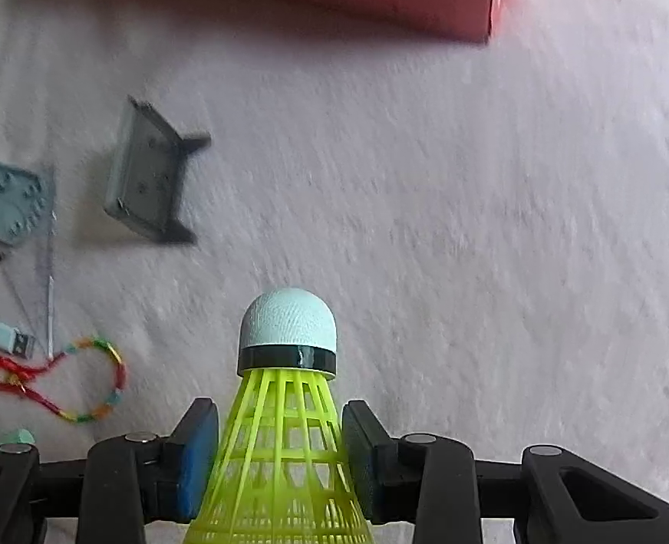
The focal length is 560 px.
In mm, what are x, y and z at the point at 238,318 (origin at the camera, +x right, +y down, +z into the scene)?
(-46, 22, 274)

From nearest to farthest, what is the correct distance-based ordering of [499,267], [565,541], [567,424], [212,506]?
1. [565,541]
2. [212,506]
3. [567,424]
4. [499,267]

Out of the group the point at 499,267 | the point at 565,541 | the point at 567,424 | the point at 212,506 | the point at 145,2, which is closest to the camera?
the point at 565,541

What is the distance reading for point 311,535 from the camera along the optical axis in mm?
99

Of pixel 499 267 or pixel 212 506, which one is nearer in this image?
pixel 212 506

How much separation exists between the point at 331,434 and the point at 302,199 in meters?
0.180

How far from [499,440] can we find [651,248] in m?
0.120

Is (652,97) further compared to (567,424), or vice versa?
(652,97)

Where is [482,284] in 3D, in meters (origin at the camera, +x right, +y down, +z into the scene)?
(0.069, 0.006, 0.262)

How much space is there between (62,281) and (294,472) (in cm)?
23.3

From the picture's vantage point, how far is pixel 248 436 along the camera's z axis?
0.118 m

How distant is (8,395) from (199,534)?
24.1cm

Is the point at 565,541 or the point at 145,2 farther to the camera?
the point at 145,2

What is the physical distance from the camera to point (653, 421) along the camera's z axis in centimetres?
23.1

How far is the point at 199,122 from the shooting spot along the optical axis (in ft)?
1.010

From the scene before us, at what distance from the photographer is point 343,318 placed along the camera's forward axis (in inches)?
10.53

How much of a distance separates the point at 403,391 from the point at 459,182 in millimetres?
104

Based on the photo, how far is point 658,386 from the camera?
0.235 m

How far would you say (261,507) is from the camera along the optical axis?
10.3 centimetres

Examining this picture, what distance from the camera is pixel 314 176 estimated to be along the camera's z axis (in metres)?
0.289

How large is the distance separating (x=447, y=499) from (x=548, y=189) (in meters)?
0.223

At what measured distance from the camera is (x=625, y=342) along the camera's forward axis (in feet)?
0.799

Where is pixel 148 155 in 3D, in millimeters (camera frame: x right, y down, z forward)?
(-92, -59, 272)
